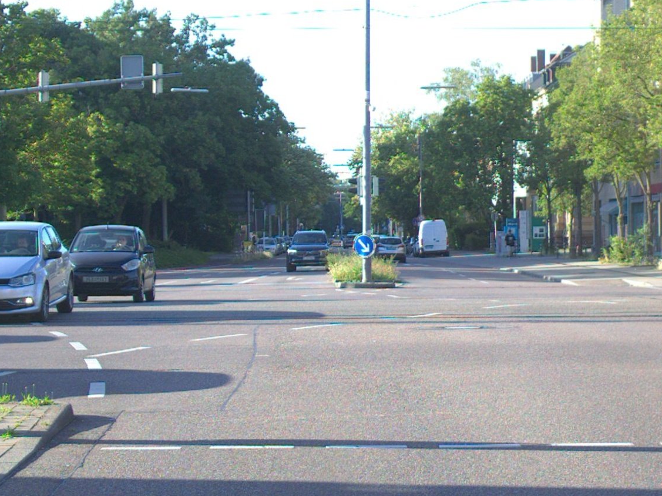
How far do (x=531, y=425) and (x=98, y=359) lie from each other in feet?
25.1

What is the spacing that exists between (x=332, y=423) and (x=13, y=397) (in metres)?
3.57

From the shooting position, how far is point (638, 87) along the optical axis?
7601 centimetres

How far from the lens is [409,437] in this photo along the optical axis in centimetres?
1326

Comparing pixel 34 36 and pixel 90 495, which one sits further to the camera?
pixel 34 36

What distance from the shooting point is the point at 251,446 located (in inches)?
503

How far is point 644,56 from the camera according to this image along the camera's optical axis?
75465 millimetres

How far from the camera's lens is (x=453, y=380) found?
17388 millimetres

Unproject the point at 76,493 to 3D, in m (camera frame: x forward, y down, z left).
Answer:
(10.83, 1.31, 1.36)

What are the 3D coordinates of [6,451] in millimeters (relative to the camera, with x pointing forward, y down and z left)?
(12487, 1245, 2004)

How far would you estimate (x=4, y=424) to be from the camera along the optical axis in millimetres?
13619

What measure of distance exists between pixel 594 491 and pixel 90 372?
9.13m

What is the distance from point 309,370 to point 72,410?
469 centimetres

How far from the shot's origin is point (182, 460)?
39.7ft

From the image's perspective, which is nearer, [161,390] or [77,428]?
[77,428]

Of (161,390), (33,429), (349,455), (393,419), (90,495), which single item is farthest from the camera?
(161,390)

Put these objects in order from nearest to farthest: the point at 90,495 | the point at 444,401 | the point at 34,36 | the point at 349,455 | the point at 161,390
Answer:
1. the point at 90,495
2. the point at 349,455
3. the point at 444,401
4. the point at 161,390
5. the point at 34,36

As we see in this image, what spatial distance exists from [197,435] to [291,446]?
3.27 feet

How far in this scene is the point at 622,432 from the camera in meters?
13.3

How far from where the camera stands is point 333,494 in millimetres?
10641

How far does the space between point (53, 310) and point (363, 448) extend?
1716 centimetres

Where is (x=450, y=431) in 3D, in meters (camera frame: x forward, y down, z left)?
(13.57, 1.23, -0.81)

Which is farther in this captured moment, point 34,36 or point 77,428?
point 34,36
